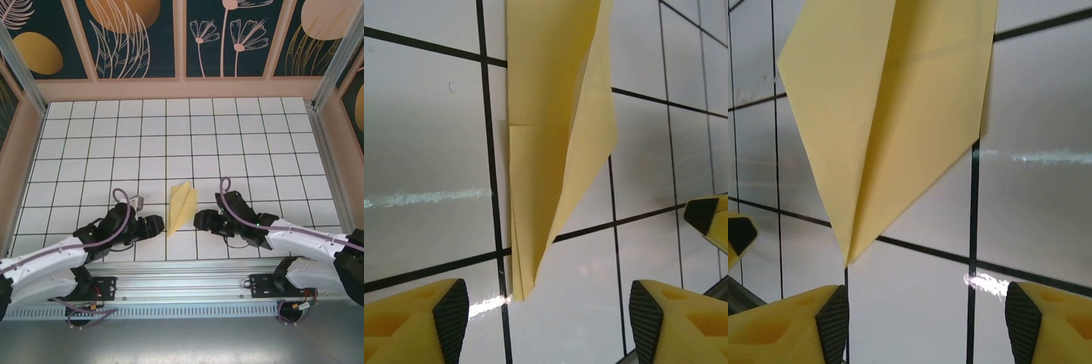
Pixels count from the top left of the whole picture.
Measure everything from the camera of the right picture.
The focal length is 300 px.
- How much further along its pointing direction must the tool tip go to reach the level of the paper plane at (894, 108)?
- 104 millimeters
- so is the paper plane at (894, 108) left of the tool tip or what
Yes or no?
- yes
